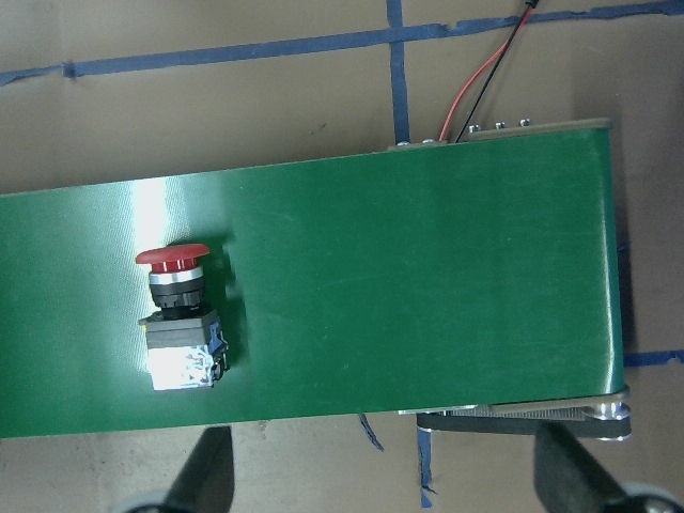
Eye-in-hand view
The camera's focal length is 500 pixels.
Answer this for the image: point <2, 154> closer to the camera than point <62, 405>? Answer yes or no.
no
How much depth separates point <410, 316> from point <10, 470>? Answer in m. Number only.
0.100
Calculate the distance from point <62, 405> to point <2, 154>. Answer in m. Number only.
0.196
Determine whether point <472, 468> is positioned at a distance of less than 0.18 meters from the camera. Answer yes or no.
no
